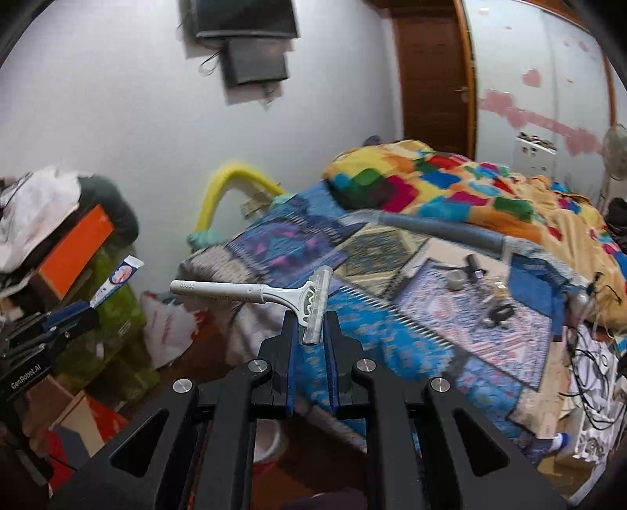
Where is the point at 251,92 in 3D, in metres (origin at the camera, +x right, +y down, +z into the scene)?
(-0.303, -0.921, 1.080)

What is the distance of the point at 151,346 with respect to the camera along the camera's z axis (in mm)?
802

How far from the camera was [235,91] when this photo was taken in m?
1.012

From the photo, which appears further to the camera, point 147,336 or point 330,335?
point 147,336

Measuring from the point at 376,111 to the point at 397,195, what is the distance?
75.36 inches

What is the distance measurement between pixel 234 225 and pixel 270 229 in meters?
0.791

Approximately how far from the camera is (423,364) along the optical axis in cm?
30.1

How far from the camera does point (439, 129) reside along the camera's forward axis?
7.022ft

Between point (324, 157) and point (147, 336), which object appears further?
point (324, 157)

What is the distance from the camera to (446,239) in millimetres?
581

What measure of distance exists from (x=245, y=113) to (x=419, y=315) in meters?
1.270

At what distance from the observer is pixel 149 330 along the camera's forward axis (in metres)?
0.804

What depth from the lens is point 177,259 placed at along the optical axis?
1.106 metres

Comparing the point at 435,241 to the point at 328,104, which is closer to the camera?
the point at 435,241

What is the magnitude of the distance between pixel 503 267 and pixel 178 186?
125.0 cm

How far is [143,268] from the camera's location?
967mm

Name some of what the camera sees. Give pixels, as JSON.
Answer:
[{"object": "dark screen", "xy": [239, 19]}]

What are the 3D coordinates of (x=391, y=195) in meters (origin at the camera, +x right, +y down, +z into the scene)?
(0.284, -0.212, 0.752)
